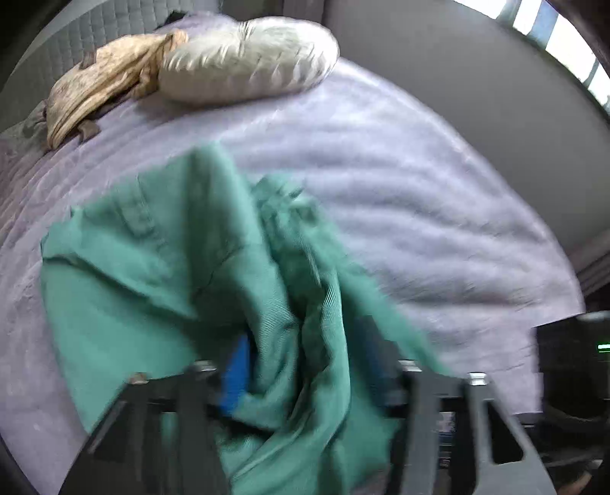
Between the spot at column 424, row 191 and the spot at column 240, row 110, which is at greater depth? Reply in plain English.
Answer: Measured from the camera, the farther of the spot at column 424, row 191 and the spot at column 240, row 110 is the spot at column 240, row 110.
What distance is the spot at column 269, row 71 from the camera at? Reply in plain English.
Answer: In camera coordinates, the spot at column 269, row 71 has a depth of 27.6 centimetres.
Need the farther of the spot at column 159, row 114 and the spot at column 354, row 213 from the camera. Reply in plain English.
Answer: Ranking the spot at column 159, row 114 and the spot at column 354, row 213 by depth, the farther comes out as the spot at column 159, row 114.
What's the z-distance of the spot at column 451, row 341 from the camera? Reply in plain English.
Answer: The distance from the camera to the spot at column 451, row 341 is 18.3 centimetres.
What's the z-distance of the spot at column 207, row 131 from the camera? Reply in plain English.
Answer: The spot at column 207, row 131 sits 28.1 centimetres from the camera.
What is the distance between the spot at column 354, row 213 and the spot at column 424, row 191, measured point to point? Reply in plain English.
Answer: The spot at column 424, row 191 lies at a distance from the spot at column 354, row 213 of about 10.6 centimetres.
